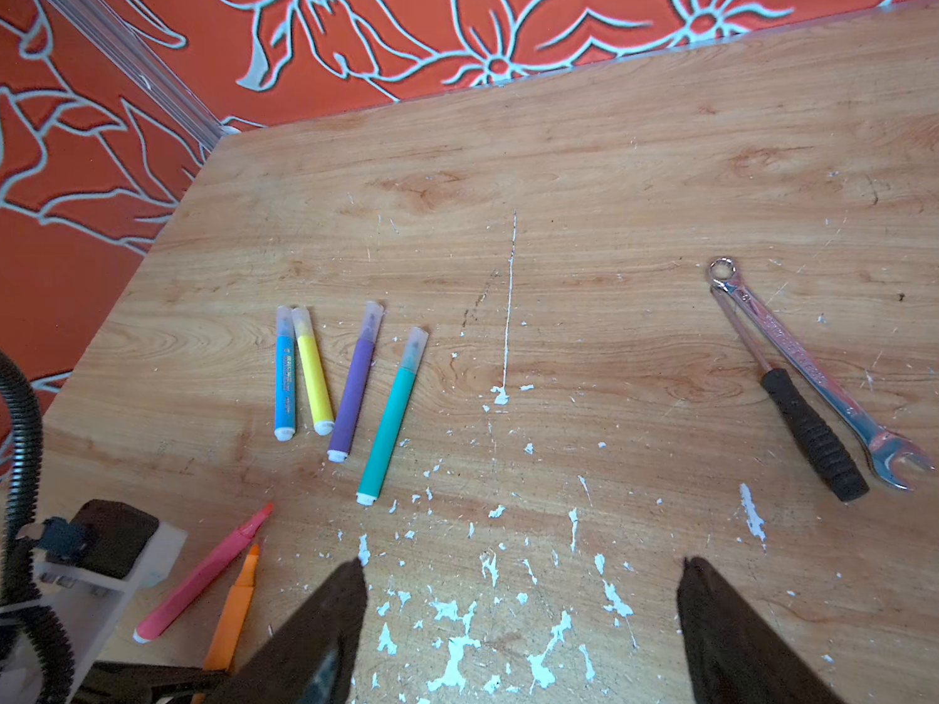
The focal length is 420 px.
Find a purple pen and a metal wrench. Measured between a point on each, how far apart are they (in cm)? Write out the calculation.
Purple pen: pixel (358, 372), depth ≈ 35.9 cm
Metal wrench: pixel (885, 444), depth ≈ 23.0 cm
Gap across the image ≈ 33.9 cm
Depth gap = 35.9 − 23.0 = 12.9 cm
Distance = √(gap across the image² + depth gap²) = √(33.9² + 12.9²) = 36.3 cm
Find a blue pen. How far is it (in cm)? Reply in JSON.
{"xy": [283, 413], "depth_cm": 36.1}
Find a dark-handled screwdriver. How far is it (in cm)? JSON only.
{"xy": [818, 442], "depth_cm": 22.8}
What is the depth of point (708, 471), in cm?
25.5
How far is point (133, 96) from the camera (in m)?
0.60
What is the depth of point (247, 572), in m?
0.31
